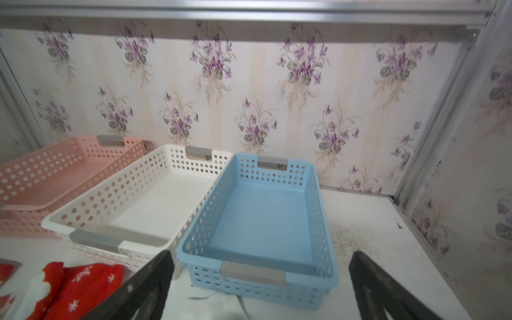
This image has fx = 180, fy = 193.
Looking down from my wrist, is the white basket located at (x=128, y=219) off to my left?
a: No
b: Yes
b

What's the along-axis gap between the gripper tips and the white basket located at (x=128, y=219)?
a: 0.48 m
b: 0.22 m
b

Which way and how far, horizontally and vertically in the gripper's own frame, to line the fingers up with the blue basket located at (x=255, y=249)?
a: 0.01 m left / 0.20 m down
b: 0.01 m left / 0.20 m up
a

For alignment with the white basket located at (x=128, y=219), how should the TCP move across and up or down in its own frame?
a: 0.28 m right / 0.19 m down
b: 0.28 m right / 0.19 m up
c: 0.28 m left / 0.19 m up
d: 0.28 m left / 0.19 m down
d

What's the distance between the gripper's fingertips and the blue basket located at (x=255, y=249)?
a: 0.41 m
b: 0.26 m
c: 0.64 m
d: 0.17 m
b

